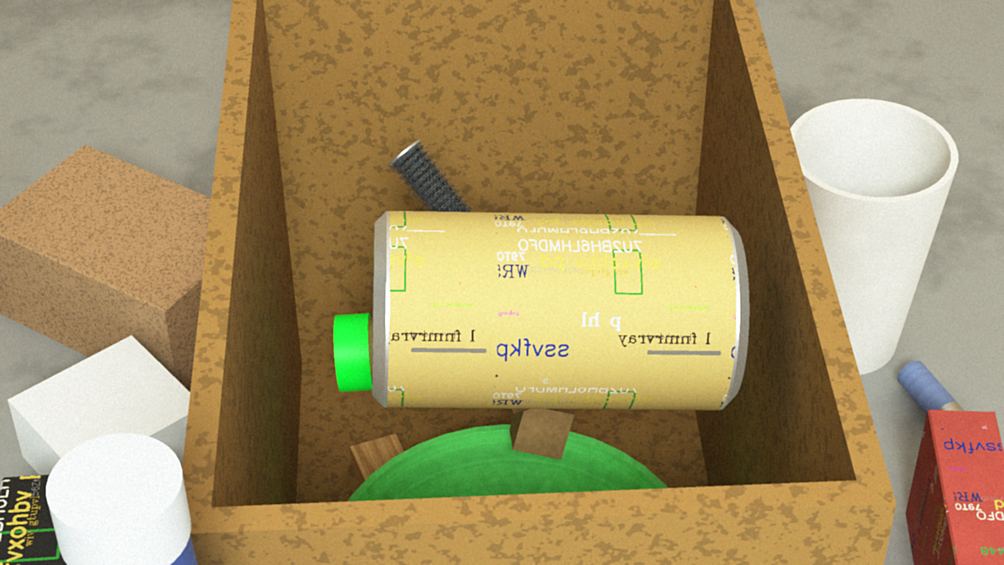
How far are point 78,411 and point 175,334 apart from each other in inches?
2.28

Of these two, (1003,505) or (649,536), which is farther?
(1003,505)

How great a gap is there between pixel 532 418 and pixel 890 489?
253 millimetres

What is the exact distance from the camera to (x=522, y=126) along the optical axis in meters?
0.777

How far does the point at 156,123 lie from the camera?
1.011m

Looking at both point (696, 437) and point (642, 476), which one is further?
point (696, 437)

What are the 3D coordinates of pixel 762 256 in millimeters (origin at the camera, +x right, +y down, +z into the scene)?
(93, -9, 650)

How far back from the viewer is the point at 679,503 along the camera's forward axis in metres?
0.509

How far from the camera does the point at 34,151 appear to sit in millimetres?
993

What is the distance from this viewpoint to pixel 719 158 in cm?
74.0

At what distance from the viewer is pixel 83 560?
40.4 cm

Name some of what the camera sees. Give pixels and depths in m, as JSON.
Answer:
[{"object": "cup", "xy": [874, 228], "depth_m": 0.788}, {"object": "cube", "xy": [541, 431], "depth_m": 0.749}]

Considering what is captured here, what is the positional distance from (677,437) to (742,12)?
0.715 feet

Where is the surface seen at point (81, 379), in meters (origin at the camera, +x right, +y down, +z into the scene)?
(-0.186, 0.043, 0.809)

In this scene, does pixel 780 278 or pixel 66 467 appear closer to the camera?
pixel 66 467

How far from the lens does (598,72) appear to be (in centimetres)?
76.1

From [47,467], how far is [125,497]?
16.22 inches

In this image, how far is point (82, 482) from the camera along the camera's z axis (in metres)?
0.407
